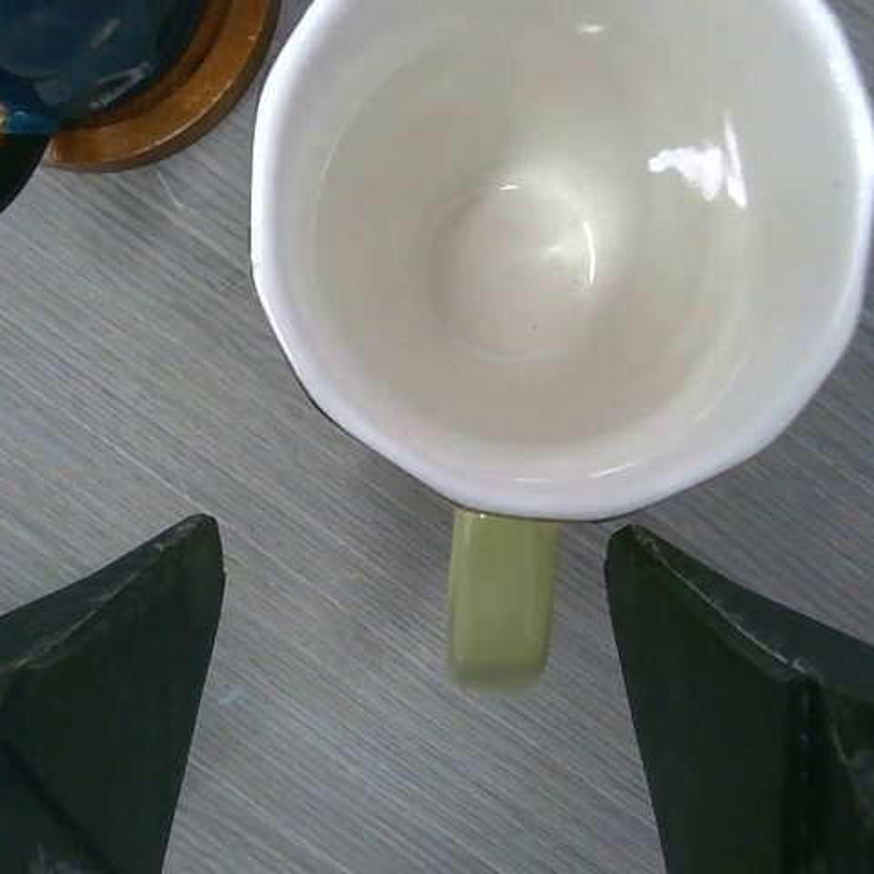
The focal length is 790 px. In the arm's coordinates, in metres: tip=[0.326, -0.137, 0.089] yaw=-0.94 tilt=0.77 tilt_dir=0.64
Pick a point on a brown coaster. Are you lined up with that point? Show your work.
Brown coaster: pixel (133, 135)
Spot straight below the gripper: (416, 480)
Error right in the image ≈ -0.077 m
Error up in the image ≈ 0.095 m
Image right, in the arm's axes = (cos(yaw), sin(yaw)) = (cos(-0.94), sin(-0.94)) = (0.590, -0.808)
Image up, in the arm's axes = (-sin(yaw), cos(yaw)) = (0.808, 0.590)
Move = error right · image right + error up · image up = -0.077 · (0.590, -0.808) + 0.095 · (0.808, 0.590) = (0.031, 0.118) m
New position = tip + move = (0.326, -0.137) + (0.031, 0.118) = (0.357, -0.019) m
Distance to move = √(0.031² + 0.118²) = 0.122 m
Lined up (within 0.02 m)? 0.122 ≥ 0.02, so no
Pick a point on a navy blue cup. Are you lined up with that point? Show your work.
Navy blue cup: pixel (59, 59)
Spot straight below the gripper: (416, 480)
Error right in the image ≈ -0.076 m
Error up in the image ≈ 0.098 m
Image right, in the arm's axes = (cos(yaw), sin(yaw)) = (cos(-0.94), sin(-0.94)) = (0.590, -0.808)
Image up, in the arm's axes = (-sin(yaw), cos(yaw)) = (0.808, 0.590)
Move = error right · image right + error up · image up = -0.076 · (0.590, -0.808) + 0.098 · (0.808, 0.590) = (0.034, 0.119) m
New position = tip + move = (0.326, -0.137) + (0.034, 0.119) = (0.360, -0.018) m
Distance to move = √(0.034² + 0.119²) = 0.124 m
Lined up (within 0.02 m)? 0.124 ≥ 0.02, so no
